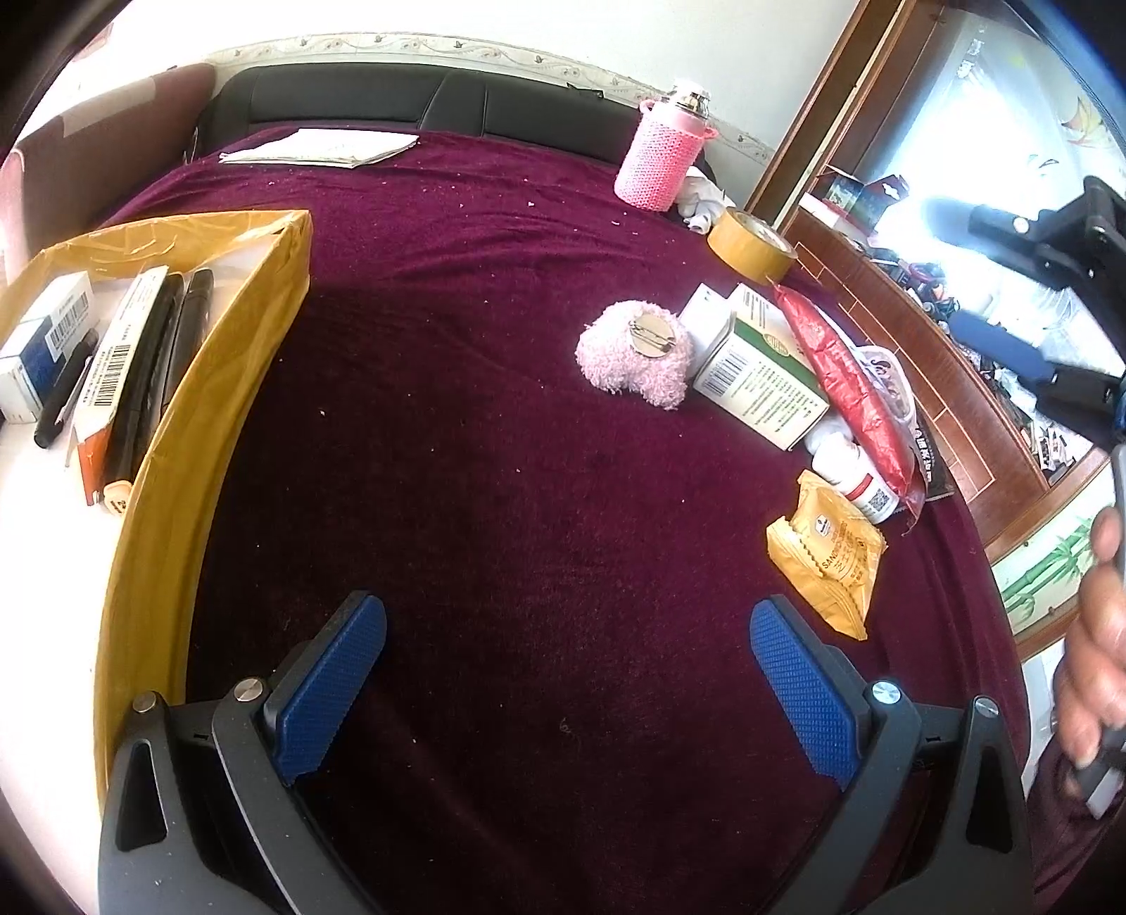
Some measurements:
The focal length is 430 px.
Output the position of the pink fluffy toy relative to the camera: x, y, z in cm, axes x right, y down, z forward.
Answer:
(3.3, -5.9, 19.2)
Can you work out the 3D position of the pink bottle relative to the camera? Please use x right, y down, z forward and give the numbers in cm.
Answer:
(12.4, -39.1, 35.6)
